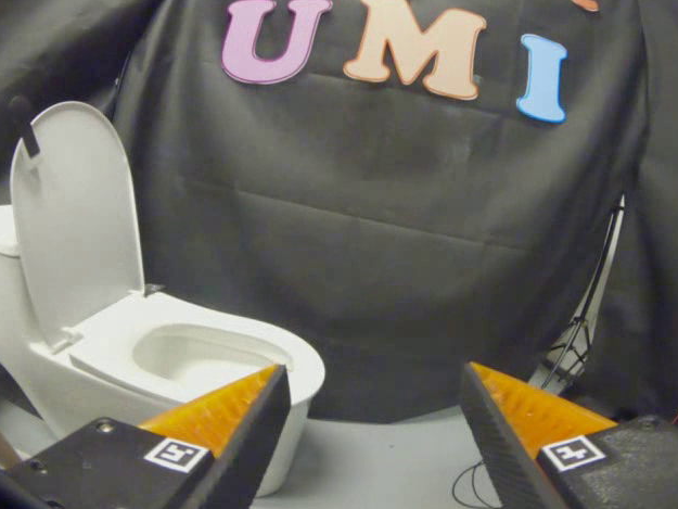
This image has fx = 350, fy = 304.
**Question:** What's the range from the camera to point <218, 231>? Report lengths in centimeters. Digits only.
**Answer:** 78.9

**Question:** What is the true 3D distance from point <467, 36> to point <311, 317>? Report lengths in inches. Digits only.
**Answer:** 34.9

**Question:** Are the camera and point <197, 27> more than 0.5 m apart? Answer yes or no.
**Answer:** Yes.

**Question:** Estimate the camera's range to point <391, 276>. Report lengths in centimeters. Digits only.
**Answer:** 81.1

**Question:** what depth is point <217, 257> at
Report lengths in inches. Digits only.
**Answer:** 31.6

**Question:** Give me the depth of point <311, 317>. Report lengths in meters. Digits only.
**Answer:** 0.842

